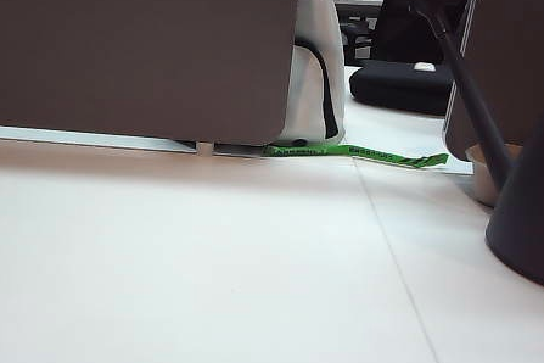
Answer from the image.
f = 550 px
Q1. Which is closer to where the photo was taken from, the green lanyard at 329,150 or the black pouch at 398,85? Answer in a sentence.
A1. Of the black pouch at 398,85 and the green lanyard at 329,150, the one nearer the lens is the green lanyard.

